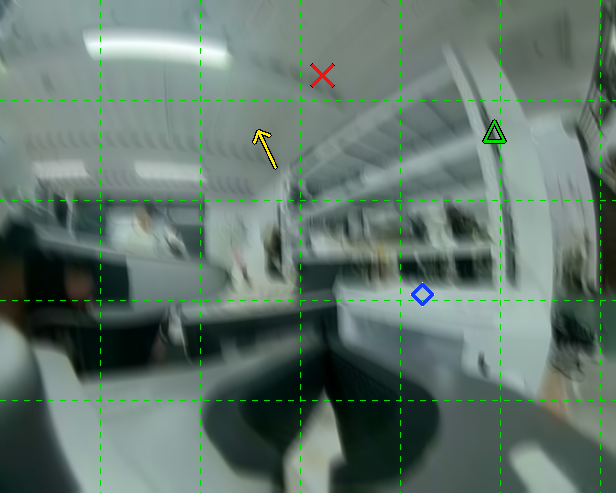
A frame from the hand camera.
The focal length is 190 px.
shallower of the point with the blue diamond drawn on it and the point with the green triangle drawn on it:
the point with the blue diamond drawn on it
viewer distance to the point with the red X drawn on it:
1642 millimeters
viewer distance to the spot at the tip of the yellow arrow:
2676 millimeters
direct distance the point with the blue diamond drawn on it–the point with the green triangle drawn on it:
1173 millimeters
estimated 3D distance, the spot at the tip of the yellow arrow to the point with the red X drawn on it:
1361 millimeters
